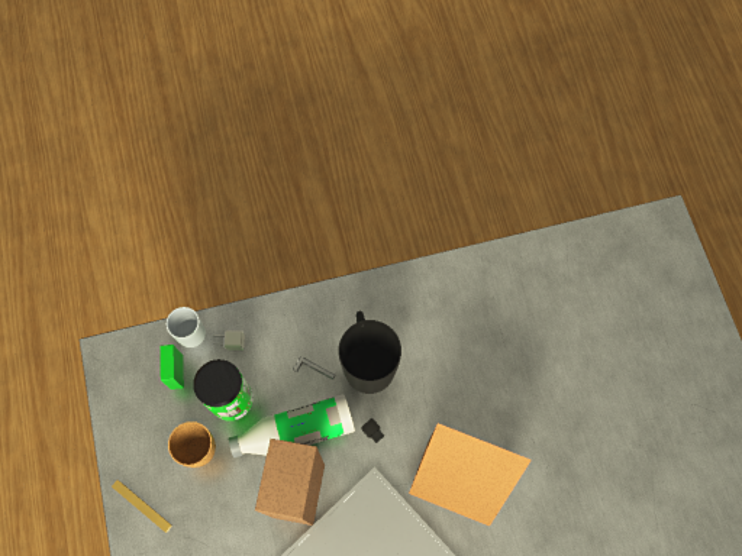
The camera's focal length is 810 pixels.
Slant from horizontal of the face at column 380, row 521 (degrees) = 0
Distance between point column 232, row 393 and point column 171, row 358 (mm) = 129
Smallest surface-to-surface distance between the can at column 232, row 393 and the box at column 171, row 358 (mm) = 41
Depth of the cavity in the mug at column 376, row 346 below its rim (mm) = 111
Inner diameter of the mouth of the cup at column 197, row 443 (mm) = 56
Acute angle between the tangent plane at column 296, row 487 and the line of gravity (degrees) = 90
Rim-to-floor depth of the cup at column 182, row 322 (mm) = 54
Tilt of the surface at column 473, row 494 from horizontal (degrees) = 68
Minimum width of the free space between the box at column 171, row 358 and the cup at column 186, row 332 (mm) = 11
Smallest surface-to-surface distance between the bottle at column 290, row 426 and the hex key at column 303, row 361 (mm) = 36
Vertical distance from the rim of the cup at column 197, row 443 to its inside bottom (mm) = 73
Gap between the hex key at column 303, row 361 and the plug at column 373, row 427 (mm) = 83
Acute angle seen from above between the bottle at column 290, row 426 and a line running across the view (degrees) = 17
